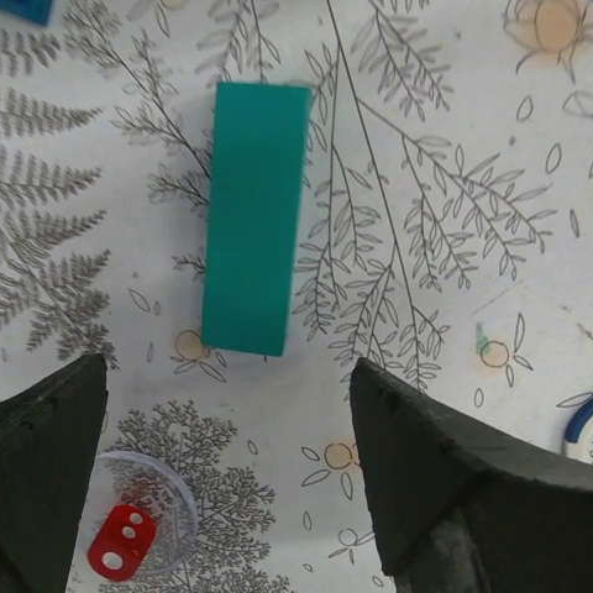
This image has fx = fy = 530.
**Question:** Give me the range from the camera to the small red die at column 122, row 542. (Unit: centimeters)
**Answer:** approximately 17.4 centimeters

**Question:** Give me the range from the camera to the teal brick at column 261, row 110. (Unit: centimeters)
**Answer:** approximately 14.1 centimeters

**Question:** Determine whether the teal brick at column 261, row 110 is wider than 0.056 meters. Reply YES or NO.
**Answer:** NO

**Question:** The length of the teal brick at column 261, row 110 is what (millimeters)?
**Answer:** approximately 74 millimeters

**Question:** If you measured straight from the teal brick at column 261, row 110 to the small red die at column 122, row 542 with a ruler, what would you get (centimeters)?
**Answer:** approximately 14.1 centimeters

